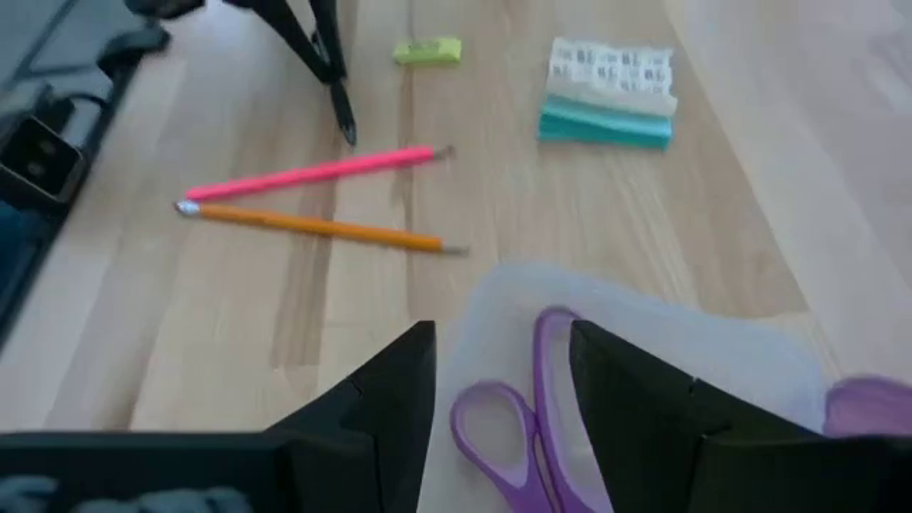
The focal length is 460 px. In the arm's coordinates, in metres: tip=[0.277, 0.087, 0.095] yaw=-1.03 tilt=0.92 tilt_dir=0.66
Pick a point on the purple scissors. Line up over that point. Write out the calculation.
Purple scissors: pixel (537, 413)
Where the gripper would land: (521, 426)
Gap right in the picture ~ 0.008 m
Gap up in the picture ~ 0.005 m
Picture right, in the arm's axes = (cos(yaw), sin(yaw)) = (cos(-1.03), sin(-1.03)) = (0.515, -0.857)
Picture up, in the arm's axes = (-sin(yaw), cos(yaw)) = (0.857, 0.515)
Move = gap right * picture right + gap up * picture up = 0.008 * (0.515, -0.857) + 0.005 * (0.857, 0.515) = (0.008, -0.004) m
Target = tip + move = (0.277, 0.087) + (0.008, -0.004) = (0.285, 0.083) m
Length of the move = sqrt(0.008**2 + (-0.004)**2) = 0.009 m
Lined up before the move (within 0.02 m)? 0.009 < 0.02, so yes
